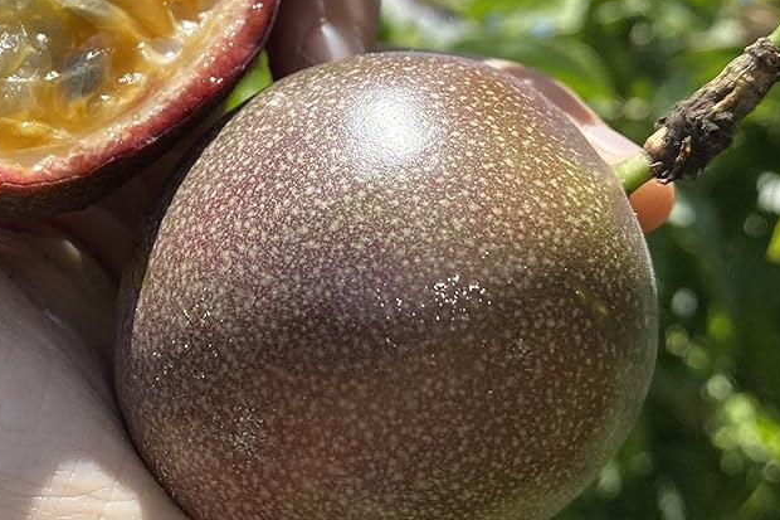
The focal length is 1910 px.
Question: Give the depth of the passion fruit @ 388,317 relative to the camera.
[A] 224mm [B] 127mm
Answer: [A] 224mm

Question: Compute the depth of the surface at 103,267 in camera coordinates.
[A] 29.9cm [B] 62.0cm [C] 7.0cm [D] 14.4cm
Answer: [A] 29.9cm

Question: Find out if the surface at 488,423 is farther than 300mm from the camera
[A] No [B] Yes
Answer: [A] No

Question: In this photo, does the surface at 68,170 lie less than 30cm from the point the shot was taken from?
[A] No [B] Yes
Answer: [B] Yes

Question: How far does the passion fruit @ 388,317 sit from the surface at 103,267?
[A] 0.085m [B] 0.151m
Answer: [A] 0.085m

